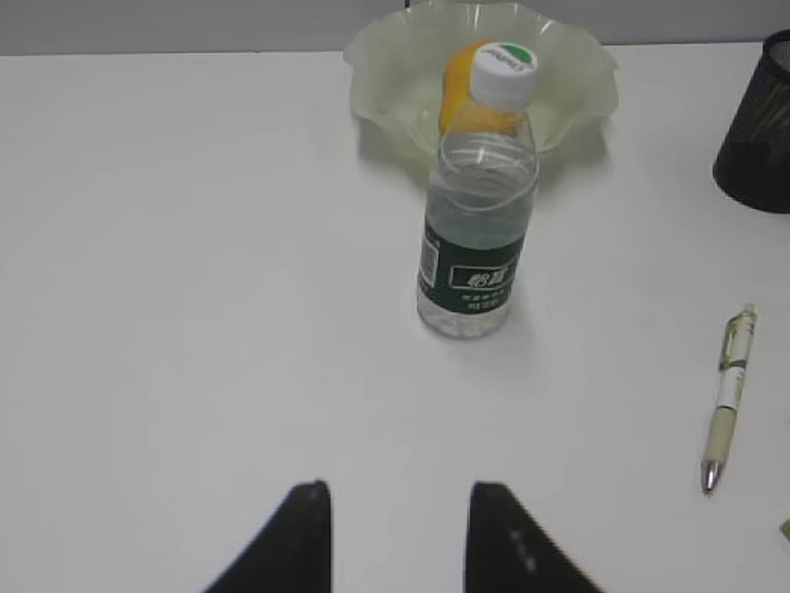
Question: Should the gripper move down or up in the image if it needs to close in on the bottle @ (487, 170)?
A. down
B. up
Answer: B. up

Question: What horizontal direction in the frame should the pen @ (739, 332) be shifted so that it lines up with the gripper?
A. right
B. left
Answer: B. left

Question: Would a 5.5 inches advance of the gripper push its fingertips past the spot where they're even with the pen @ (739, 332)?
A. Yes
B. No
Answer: B. No

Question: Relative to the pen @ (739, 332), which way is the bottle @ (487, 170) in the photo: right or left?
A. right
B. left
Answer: B. left

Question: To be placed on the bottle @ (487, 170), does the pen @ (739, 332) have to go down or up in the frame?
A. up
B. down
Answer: A. up

